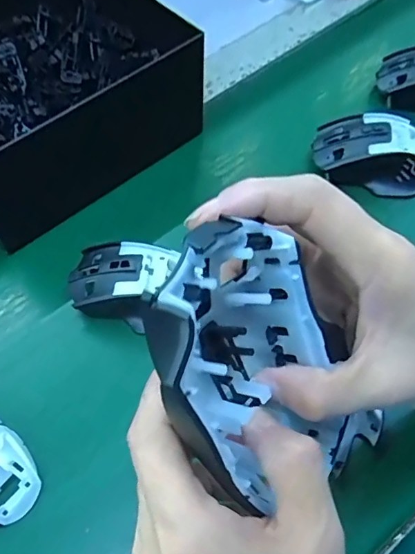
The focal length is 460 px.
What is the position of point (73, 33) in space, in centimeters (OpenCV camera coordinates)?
(-12.9, -21.0, 50.5)

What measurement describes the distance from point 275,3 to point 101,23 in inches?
8.63

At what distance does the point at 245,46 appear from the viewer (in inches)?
23.16

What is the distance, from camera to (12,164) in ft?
1.20

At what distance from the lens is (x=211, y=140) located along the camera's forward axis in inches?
20.61

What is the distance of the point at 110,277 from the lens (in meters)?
0.36

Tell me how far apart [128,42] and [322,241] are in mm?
417

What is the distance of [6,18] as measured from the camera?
0.50 meters

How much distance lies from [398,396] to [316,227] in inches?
2.75

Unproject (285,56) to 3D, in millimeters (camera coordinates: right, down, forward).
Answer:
(81, -217, 588)

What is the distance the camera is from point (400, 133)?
45.7 centimetres

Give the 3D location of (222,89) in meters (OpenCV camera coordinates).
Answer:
(0.012, -0.175, 0.548)

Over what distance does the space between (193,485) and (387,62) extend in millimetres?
518

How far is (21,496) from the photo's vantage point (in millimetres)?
274

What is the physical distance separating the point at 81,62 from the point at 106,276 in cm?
25.1

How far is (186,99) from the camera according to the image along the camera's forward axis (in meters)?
0.47

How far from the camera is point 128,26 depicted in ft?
1.69
